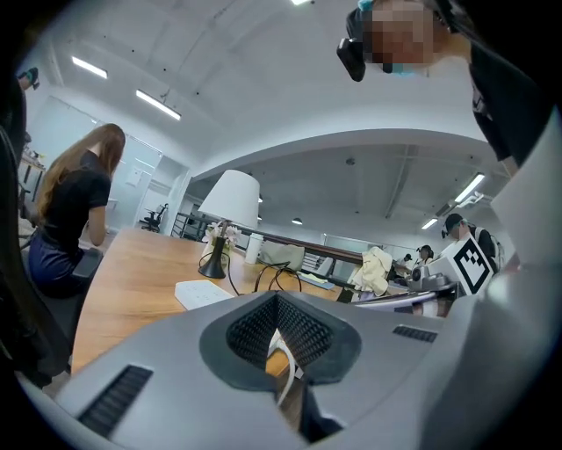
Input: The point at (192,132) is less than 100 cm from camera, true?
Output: Nope.
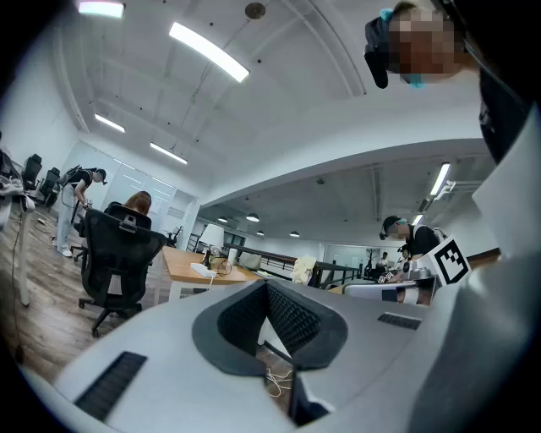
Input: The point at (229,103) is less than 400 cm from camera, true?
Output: Yep.
